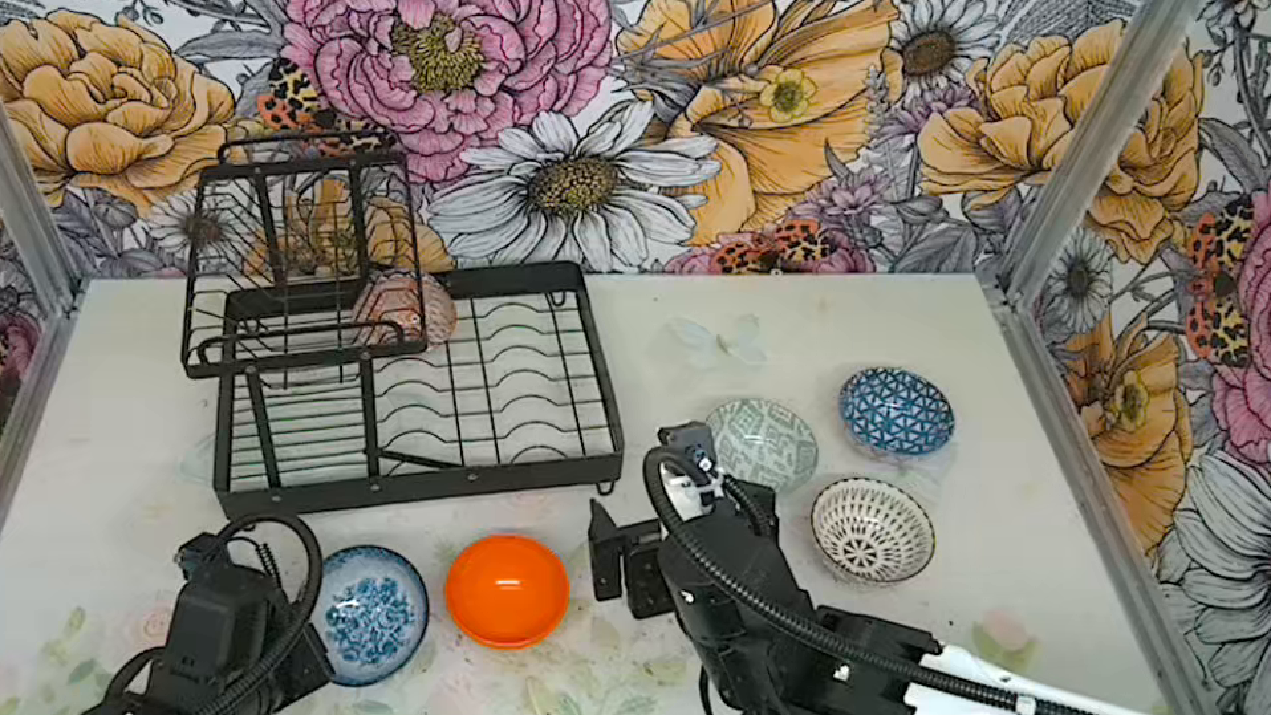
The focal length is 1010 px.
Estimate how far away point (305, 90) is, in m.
1.071
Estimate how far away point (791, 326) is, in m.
1.218
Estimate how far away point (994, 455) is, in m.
1.075
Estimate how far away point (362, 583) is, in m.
0.898
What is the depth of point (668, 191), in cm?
118.1
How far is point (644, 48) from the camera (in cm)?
104.3
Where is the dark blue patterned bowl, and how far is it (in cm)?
(897, 413), 109.0 cm
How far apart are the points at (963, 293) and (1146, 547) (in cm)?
35.9
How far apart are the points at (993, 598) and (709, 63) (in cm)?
60.4
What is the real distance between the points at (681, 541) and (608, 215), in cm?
74.5
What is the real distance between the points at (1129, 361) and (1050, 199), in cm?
21.2
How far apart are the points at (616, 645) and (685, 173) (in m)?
0.540
